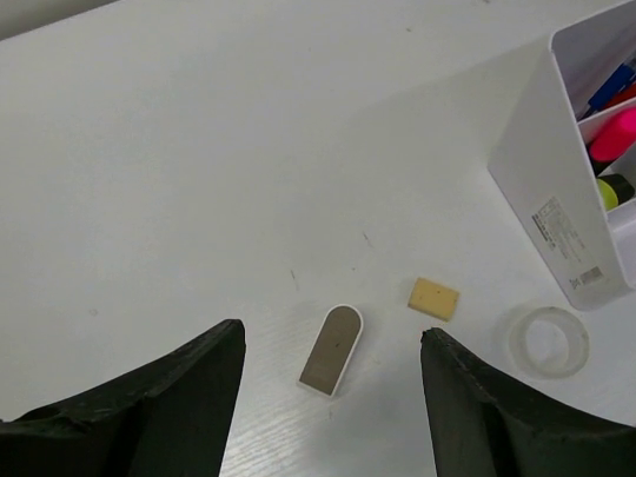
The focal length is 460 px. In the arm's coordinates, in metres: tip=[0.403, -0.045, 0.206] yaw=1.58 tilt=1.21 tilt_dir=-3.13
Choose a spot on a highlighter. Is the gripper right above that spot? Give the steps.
Highlighter: pixel (620, 133)
Spot straight below the gripper: (343, 390)
Error right in the picture ~ 0.167 m
Error up in the picture ~ 0.140 m
Picture right, in the arm's axes = (cos(yaw), sin(yaw)) = (cos(1.58), sin(1.58)) = (-0.009, 1.000)
Picture up, in the arm's axes = (-sin(yaw), cos(yaw)) = (-1.000, -0.009)
Move = error right * picture right + error up * picture up = 0.167 * (-0.009, 1.000) + 0.140 * (-1.000, -0.009) = (-0.142, 0.166) m
Goal = tip + move = (0.403, -0.045) + (-0.142, 0.166) = (0.261, 0.121) m
Distance to move = sqrt((-0.142)**2 + 0.166**2) = 0.218 m
Lined up (within 0.02 m)? 0.218 >= 0.02, so no
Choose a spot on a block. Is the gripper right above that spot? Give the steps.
Block: pixel (431, 298)
Spot straight below the gripper: (343, 390)
Error right in the picture ~ 0.064 m
Error up in the picture ~ 0.064 m
Picture right, in the arm's axes = (cos(yaw), sin(yaw)) = (cos(1.58), sin(1.58)) = (-0.009, 1.000)
Picture up, in the arm's axes = (-sin(yaw), cos(yaw)) = (-1.000, -0.009)
Move = error right * picture right + error up * picture up = 0.064 * (-0.009, 1.000) + 0.064 * (-1.000, -0.009) = (-0.065, 0.063) m
Goal = tip + move = (0.403, -0.045) + (-0.065, 0.063) = (0.338, 0.018) m
Distance to move = sqrt((-0.065)**2 + 0.063**2) = 0.091 m
Lined up (within 0.02 m)? 0.091 >= 0.02, so no
